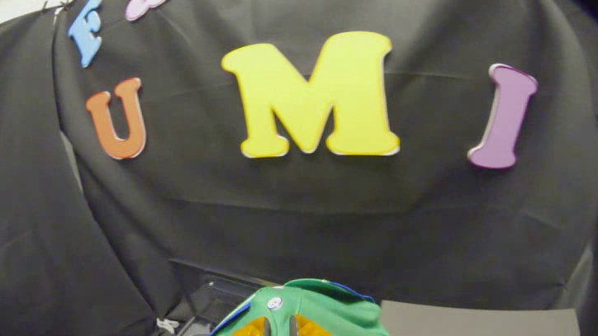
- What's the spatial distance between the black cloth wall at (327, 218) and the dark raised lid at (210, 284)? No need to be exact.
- As the crow flies, the black cloth wall at (327, 218) to the dark raised lid at (210, 284) is 353 millimetres.
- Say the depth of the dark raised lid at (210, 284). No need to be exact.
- The dark raised lid at (210, 284) lies at roughly 432 millimetres from the camera.
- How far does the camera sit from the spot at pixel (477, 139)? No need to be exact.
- The estimated depth of the spot at pixel (477, 139) from the camera is 482 millimetres.
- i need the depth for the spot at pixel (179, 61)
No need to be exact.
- The camera sees the spot at pixel (179, 61) at a depth of 621 millimetres.
